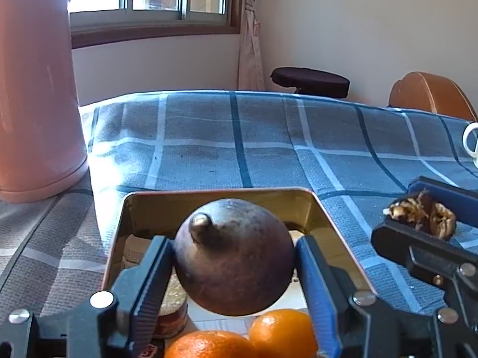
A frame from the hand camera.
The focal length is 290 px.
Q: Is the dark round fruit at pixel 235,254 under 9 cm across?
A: yes
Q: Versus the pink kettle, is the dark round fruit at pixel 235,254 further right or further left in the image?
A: right
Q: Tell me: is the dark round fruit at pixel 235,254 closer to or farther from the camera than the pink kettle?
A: closer
